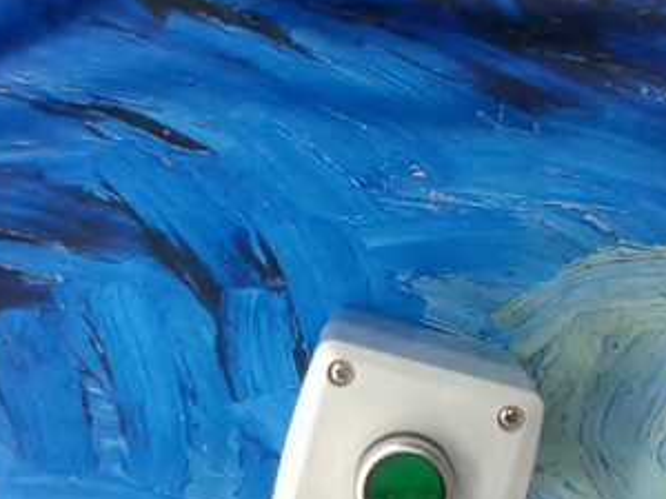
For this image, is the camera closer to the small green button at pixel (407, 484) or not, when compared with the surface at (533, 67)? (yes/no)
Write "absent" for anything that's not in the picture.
Yes

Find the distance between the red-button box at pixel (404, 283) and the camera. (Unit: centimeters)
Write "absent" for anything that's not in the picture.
absent

